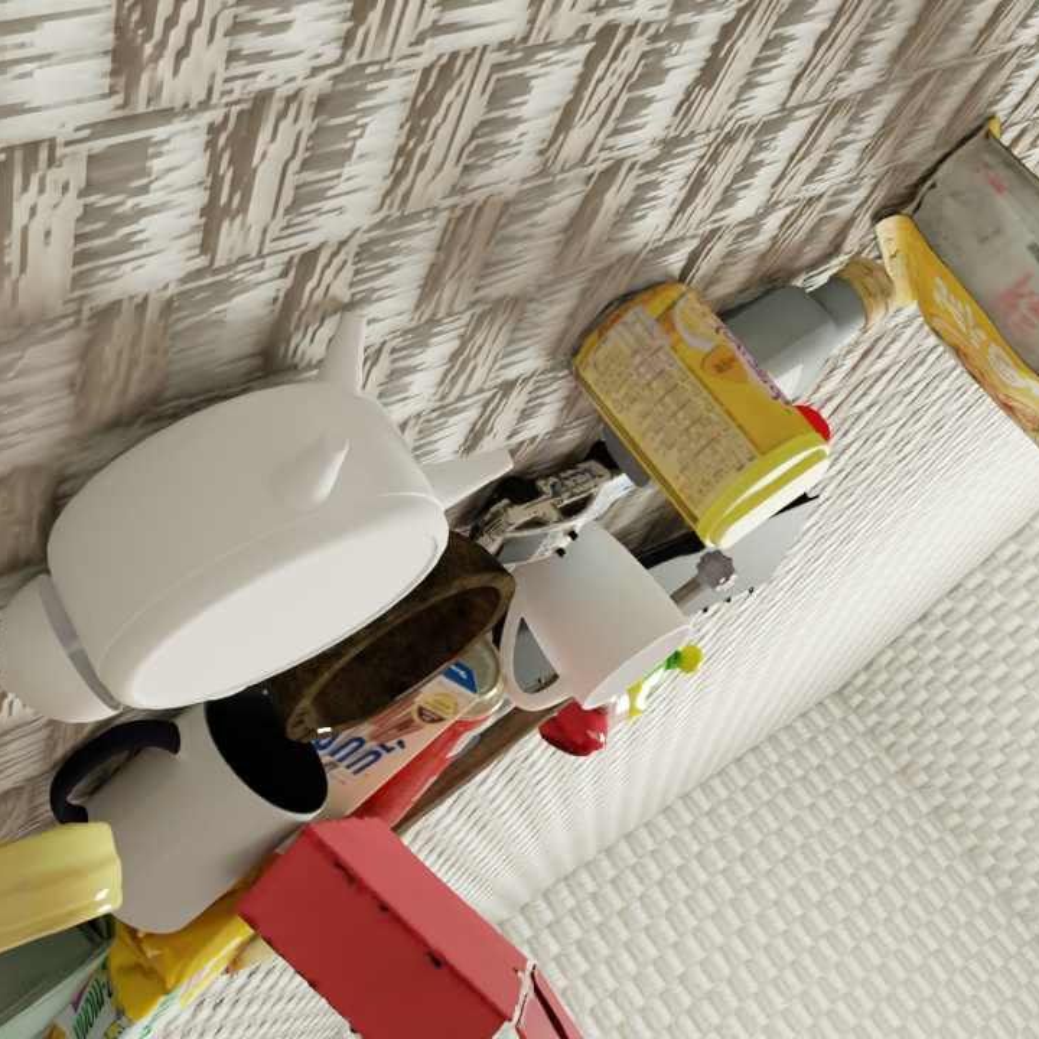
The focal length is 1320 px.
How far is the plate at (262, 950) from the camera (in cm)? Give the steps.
Endpoints: (226, 970), (382, 819)
True size: about 16.1 cm
Size in pixels = sqrt((382 - 226)^2 + (970 - 819)^2) = 217 px
Distance from the camera = focal length * true size / size in pixels = 1320 * 16.1 / 217 = 97.9 cm
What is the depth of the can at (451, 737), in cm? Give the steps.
Endpoints: (491, 645), (364, 819)
True size: about 13.0 cm
Size in pixels = sqrt((491 - 364)^2 + (819 - 645)^2) = 215 px
Distance from the camera = focal length * true size / size in pixels = 1320 * 13.0 / 215 = 79.8 cm
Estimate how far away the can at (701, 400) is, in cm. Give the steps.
Endpoints: (615, 306), (783, 509)
True size: about 11.4 cm
Size in pixels = sqrt((783 - 615)^2 + (509 - 306)^2) = 264 px
Distance from the camera = focal length * true size / size in pixels = 1320 * 11.4 / 264 = 57.0 cm
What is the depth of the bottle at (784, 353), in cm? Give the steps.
Endpoints: (605, 447), (891, 281)
True size: about 16.6 cm
Size in pixels = sqrt((891 - 605)^2 + (447 - 281)^2) = 331 px
Distance from the camera = focal length * true size / size in pixels = 1320 * 16.6 / 331 = 66.2 cm
